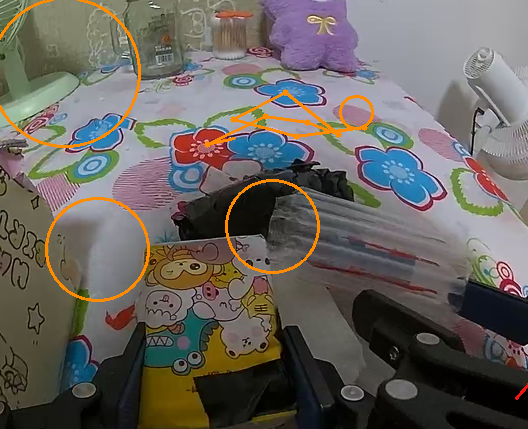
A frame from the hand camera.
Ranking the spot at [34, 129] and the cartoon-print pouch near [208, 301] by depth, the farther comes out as the spot at [34, 129].
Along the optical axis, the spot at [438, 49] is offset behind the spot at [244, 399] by 0.49 m.
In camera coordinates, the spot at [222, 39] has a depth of 0.45 m.
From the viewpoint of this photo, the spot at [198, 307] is 0.10 m away.
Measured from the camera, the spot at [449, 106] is 0.68 m away.
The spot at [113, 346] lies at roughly 0.13 m from the camera.
